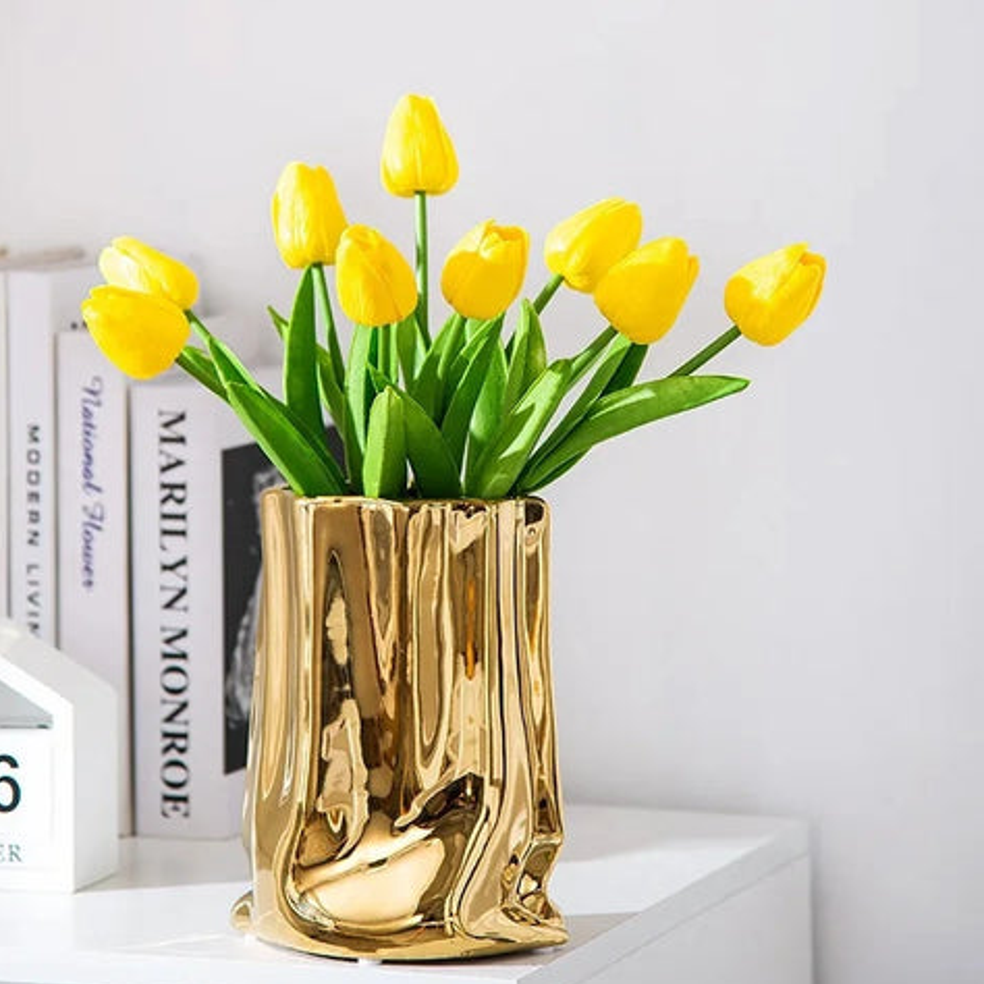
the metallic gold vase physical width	0.4 ft
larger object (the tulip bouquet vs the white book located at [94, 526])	the tulip bouquet
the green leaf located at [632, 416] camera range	4.5 ft
